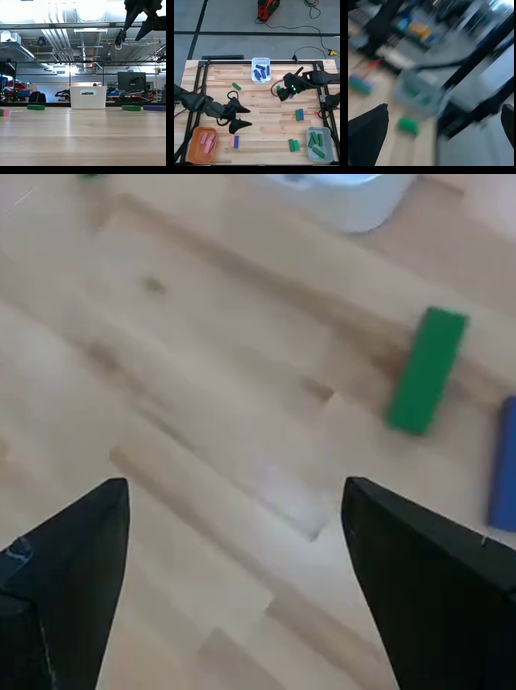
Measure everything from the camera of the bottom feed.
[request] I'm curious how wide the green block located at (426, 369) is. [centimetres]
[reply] 2.4
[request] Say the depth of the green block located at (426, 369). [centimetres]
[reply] 27.9
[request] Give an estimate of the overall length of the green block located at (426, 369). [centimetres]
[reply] 7.4
